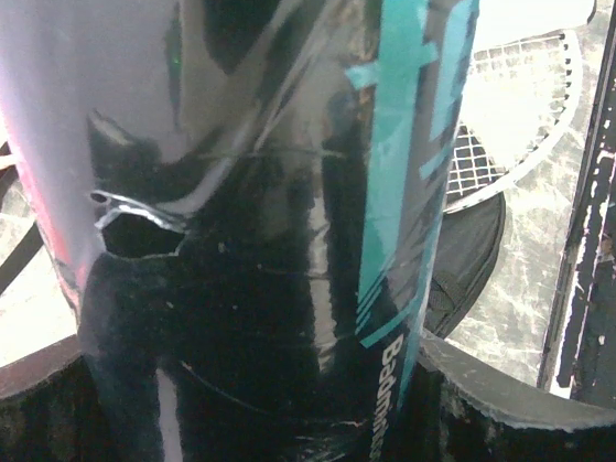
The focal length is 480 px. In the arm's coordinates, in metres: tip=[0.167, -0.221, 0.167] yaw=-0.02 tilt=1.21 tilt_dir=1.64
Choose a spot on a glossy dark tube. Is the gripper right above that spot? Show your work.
Glossy dark tube: pixel (262, 257)
Going straight down, the gripper lands at: (268, 304)
Error right in the picture ≈ 0.023 m
Error up in the picture ≈ -0.012 m, ignoring height (the point only appears above the landing spot because of the viewpoint)
Picture right, in the arm's axes = (cos(yaw), sin(yaw)) = (cos(-0.02), sin(-0.02)) = (1.000, -0.020)
Picture up, in the arm's axes = (-sin(yaw), cos(yaw)) = (0.020, 1.000)
Move = error right · picture right + error up · picture up = 0.023 · (1.000, -0.020) + (-0.012) · (0.020, 1.000) = (0.023, -0.012) m
New position = tip + move = (0.167, -0.221) + (0.023, -0.012) = (0.190, -0.233) m
Length of the move = √(0.023² + (-0.012)²) = 0.026 m
Lined up (within 0.02 m)? 0.026 ≥ 0.02, so no
